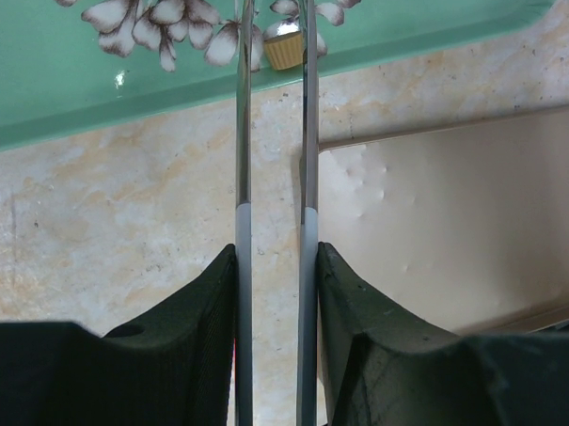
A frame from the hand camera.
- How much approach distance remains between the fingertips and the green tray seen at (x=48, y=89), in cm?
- Something like 10.4 cm.
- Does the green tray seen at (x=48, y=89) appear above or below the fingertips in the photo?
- The green tray seen at (x=48, y=89) appears above the fingertips in the photo.
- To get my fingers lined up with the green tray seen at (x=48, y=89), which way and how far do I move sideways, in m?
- 0.124 m to the left, approximately.
